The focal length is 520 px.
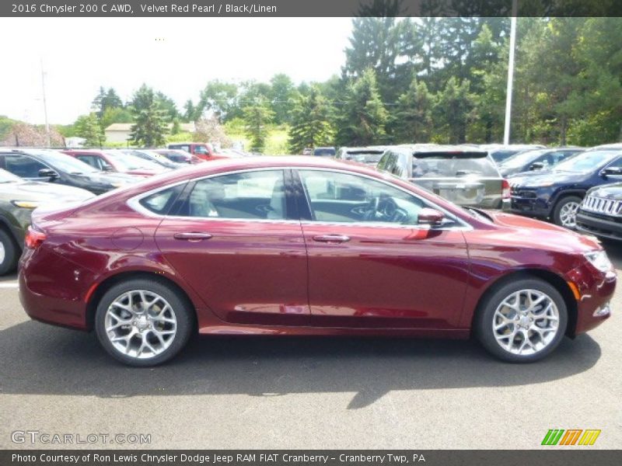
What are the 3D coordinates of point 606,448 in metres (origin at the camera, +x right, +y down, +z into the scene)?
(1.74, 1.27, 3.07)

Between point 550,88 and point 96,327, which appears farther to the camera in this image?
point 550,88

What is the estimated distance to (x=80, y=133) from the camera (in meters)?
76.8

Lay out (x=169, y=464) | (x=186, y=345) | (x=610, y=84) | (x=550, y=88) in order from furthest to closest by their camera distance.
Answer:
(x=550, y=88), (x=610, y=84), (x=186, y=345), (x=169, y=464)

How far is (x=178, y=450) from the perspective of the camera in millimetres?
3043

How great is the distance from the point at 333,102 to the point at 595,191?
45.3 m

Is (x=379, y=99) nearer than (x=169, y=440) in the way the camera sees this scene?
No

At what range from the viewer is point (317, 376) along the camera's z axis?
399 cm

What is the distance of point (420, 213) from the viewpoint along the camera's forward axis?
3.99 metres

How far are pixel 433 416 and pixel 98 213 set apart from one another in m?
2.93

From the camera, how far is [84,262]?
4000 millimetres

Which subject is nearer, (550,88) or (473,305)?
(473,305)

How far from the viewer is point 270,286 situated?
4027 millimetres

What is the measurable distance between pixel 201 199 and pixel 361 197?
1276mm

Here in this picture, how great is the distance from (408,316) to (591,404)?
1.36 metres

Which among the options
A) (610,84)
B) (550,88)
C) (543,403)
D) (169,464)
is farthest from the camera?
(550,88)

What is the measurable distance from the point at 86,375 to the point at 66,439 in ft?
2.87

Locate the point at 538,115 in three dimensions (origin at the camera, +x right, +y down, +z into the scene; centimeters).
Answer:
(1700, -880, 3900)

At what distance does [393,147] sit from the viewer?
9727 mm

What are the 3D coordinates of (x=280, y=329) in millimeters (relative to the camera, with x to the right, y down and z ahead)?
(-241, 761, 4102)

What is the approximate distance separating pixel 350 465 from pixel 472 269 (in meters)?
1.83

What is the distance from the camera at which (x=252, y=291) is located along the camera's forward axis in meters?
4.04

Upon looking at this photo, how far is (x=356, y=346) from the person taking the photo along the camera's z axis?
4.58 meters
